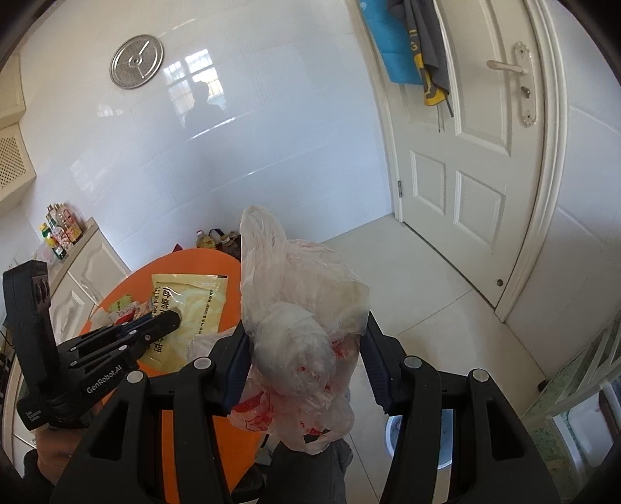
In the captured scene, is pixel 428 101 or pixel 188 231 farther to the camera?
pixel 188 231

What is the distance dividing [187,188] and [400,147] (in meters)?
1.177

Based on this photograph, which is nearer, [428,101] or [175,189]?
[428,101]

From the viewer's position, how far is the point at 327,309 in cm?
10.0

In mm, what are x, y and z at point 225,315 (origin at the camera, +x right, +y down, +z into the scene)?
(-116, 87, 331)

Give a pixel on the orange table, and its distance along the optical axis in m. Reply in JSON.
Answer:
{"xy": [217, 264], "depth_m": 0.437}

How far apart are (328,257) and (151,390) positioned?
99 millimetres

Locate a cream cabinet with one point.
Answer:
(84, 279)

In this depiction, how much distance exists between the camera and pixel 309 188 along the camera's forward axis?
1345 mm

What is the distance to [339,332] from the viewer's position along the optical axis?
0.317ft

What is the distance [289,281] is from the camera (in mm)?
107

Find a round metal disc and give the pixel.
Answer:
(137, 62)

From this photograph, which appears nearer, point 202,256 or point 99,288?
point 202,256

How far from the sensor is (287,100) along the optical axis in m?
1.024

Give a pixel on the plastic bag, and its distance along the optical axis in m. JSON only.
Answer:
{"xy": [303, 318], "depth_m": 0.094}

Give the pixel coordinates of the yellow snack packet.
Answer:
(194, 306)

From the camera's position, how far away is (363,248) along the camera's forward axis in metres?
1.433

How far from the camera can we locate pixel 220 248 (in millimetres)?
1279

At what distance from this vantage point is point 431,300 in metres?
1.029

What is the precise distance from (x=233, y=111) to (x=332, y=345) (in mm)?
1214

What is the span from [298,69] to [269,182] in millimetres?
644

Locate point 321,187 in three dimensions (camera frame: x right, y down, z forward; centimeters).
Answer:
(10.4, -40.3, 136.4)
